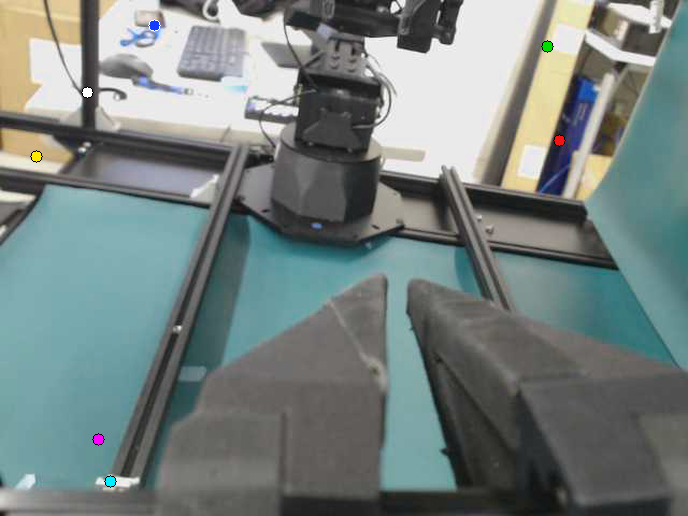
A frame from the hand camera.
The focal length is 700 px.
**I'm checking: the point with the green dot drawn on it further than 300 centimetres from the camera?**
No

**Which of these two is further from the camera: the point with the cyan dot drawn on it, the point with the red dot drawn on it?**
The point with the red dot drawn on it

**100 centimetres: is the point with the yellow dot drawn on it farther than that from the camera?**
Yes

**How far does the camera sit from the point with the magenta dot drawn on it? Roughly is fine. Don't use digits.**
Forty-nine centimetres

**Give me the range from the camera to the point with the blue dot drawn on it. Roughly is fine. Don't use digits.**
One hundred fifty-five centimetres

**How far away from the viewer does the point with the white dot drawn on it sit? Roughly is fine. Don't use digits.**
Ninety-three centimetres

